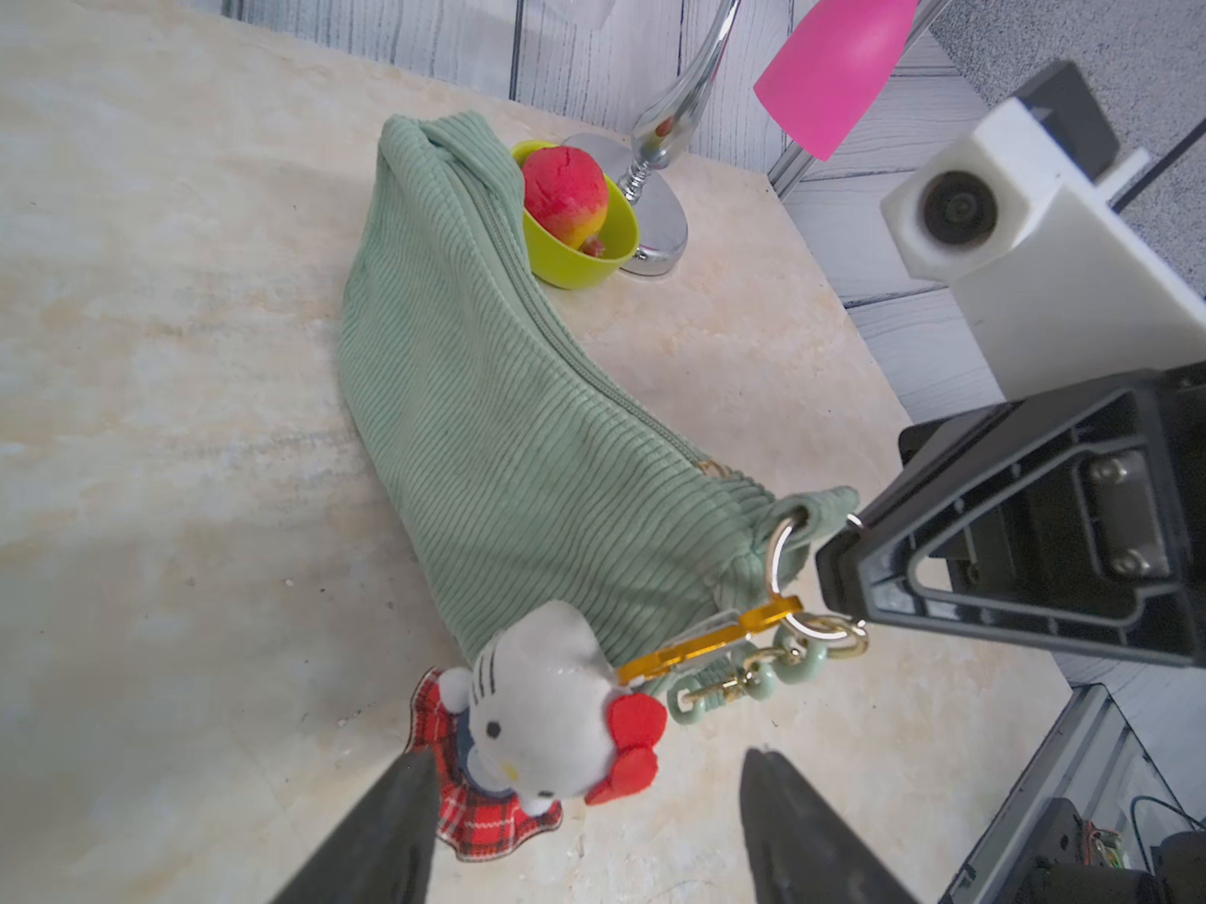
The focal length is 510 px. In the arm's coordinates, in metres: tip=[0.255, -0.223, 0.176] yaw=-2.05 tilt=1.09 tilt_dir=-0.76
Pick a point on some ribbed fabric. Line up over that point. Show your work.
Ribbed fabric: pixel (551, 494)
Where the gripper would land: (497, 777)
Gap right in the picture ≈ 0.013 m
Gap up in the picture ≈ 0.079 m
Picture right, in the arm's axes = (cos(yaw), sin(yaw)) = (cos(-2.05), sin(-2.05)) = (-0.461, -0.887)
Picture up, in the arm's axes = (-sin(yaw), cos(yaw)) = (0.887, -0.461)
Move = gap right × picture right + gap up × picture up = 0.013 × (-0.461, -0.887) + 0.079 × (0.887, -0.461) = (0.064, -0.048) m
Goal = tip + move = (0.255, -0.223) + (0.064, -0.048) = (0.319, -0.271) m
Distance to move = √(0.064² + (-0.048)²) = 0.080 m
Already lined up (within 0.02 m)? 0.080 ≥ 0.02, so no
